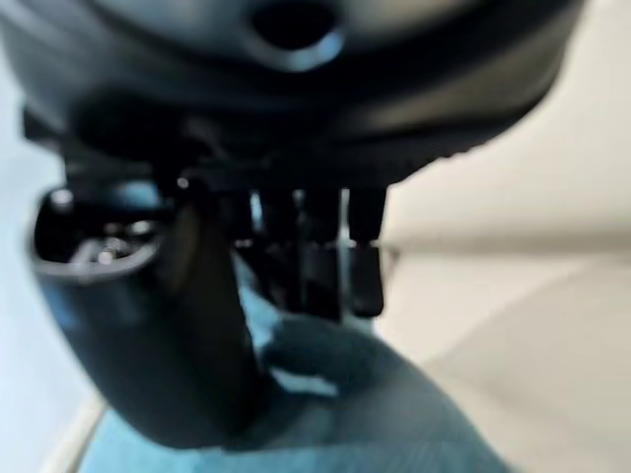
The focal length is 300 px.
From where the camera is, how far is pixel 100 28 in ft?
0.136

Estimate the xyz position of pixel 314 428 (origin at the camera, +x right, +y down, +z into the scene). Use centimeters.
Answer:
(0.0, 4.6, 7.5)

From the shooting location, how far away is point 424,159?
6.8 cm

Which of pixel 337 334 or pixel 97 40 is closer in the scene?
pixel 97 40

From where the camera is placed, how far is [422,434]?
0.081 metres

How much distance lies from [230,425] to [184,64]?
76 mm

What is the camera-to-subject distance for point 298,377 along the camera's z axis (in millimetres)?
85

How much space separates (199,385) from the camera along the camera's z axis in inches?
2.51

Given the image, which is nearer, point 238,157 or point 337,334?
point 238,157

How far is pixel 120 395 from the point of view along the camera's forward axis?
0.060 metres

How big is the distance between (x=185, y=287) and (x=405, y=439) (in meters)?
0.069

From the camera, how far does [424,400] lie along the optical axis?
86 mm

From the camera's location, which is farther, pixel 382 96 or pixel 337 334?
pixel 337 334

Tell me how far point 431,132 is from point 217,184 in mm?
47

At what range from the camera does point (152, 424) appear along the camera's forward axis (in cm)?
6.5

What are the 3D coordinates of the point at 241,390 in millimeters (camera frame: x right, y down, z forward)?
(-18, 35, 72)

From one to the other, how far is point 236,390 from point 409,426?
4.8cm

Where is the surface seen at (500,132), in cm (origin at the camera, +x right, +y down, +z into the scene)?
(4.0, -2.5, 6.5)

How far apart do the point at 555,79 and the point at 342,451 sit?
96mm

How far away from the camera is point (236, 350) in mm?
70

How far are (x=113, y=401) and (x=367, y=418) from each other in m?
0.059
